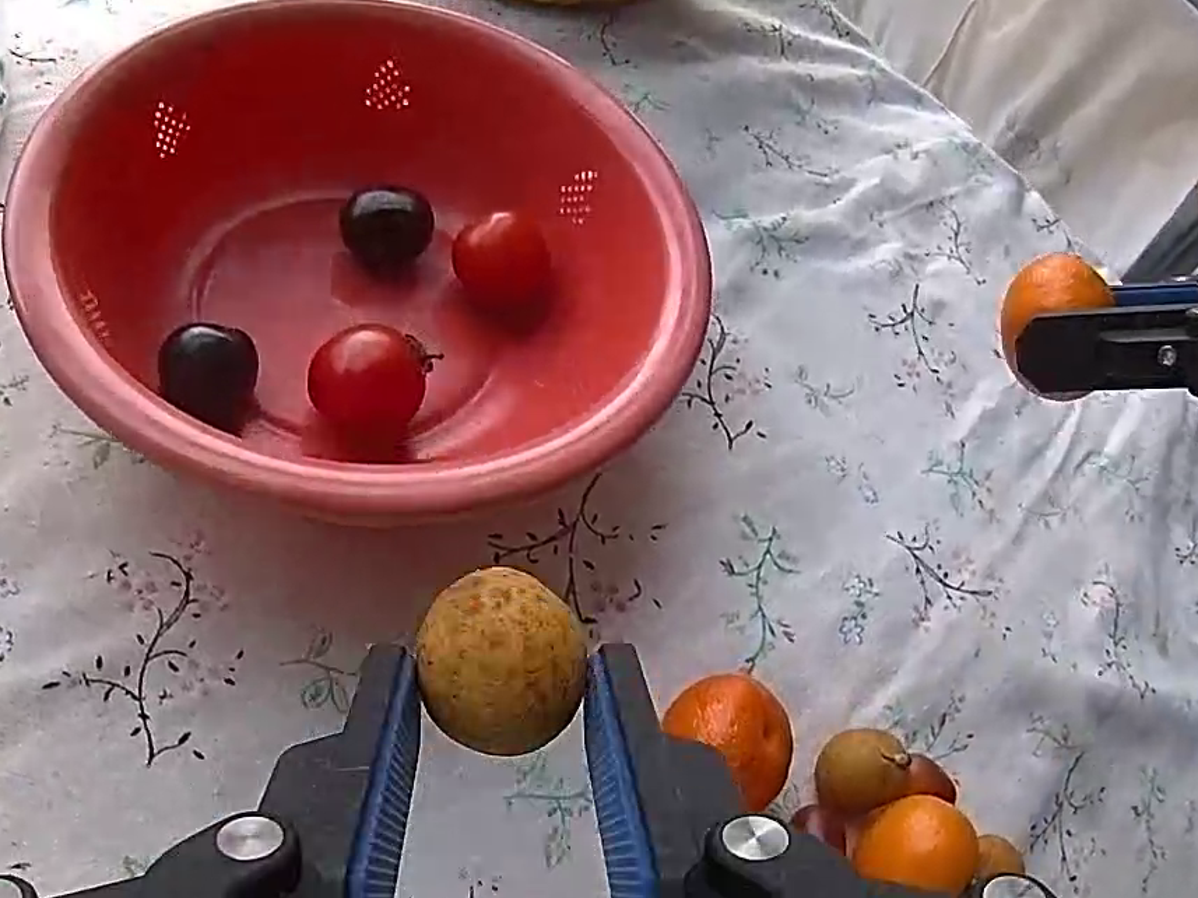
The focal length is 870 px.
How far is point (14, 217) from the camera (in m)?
0.188
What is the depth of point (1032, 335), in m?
0.177
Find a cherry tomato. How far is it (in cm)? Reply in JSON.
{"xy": [506, 267], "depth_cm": 26.6}
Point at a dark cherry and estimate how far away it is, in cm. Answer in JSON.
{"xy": [211, 362], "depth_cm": 22.6}
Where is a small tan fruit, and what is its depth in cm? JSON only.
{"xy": [498, 641], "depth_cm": 11.5}
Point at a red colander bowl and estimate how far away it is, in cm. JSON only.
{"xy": [188, 179], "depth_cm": 26.2}
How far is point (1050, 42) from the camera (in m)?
0.726
